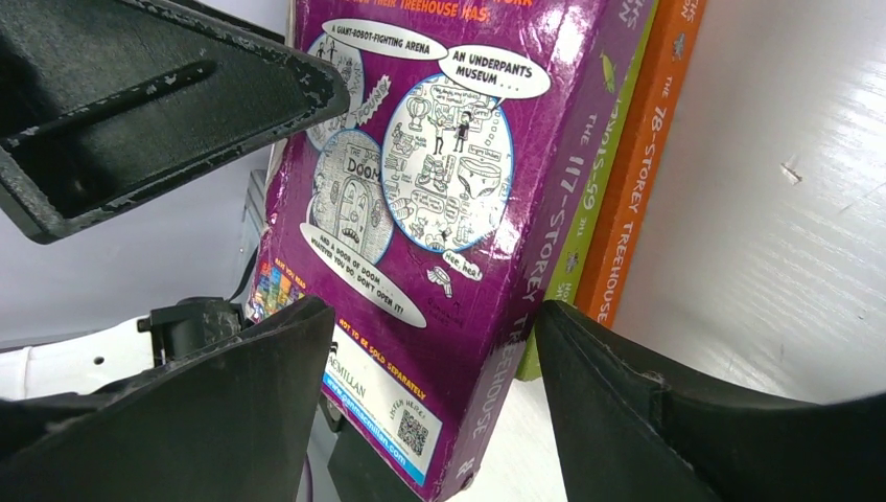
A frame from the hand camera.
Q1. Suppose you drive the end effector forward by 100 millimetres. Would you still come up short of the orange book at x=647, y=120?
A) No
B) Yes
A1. A

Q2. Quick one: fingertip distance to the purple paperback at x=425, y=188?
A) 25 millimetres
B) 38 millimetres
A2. B

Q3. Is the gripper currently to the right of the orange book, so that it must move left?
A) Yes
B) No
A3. B

